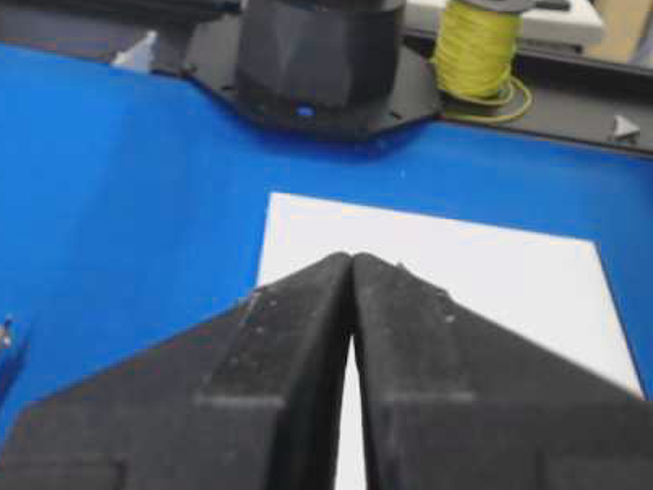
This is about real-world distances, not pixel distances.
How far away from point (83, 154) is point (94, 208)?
0.06 m

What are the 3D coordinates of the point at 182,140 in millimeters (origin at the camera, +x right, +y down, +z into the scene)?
(-83, -60, 609)

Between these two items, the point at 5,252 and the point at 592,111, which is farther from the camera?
the point at 592,111

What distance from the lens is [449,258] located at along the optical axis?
0.54 metres

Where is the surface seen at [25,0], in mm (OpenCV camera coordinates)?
(-226, -183, 797)

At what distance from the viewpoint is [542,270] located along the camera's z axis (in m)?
0.55

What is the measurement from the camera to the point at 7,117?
606mm

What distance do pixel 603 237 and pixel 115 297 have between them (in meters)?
0.28

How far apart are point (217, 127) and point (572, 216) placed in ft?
0.70

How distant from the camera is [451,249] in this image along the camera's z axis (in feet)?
1.81

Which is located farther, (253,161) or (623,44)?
(623,44)

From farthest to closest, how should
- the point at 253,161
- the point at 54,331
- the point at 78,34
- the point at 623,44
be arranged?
the point at 623,44, the point at 78,34, the point at 253,161, the point at 54,331

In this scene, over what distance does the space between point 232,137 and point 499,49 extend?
0.21m

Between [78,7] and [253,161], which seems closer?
[253,161]

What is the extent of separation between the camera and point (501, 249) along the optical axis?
557 millimetres

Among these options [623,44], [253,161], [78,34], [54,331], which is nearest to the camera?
[54,331]

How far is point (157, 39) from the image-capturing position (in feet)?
2.47

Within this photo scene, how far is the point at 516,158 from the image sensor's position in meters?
0.66

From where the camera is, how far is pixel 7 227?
513 mm

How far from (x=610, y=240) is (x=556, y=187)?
0.184ft

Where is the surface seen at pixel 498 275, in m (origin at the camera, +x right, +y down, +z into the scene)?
(0.088, 0.015, 0.536)

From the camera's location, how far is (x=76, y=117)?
617 mm

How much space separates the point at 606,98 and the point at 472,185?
0.22 metres
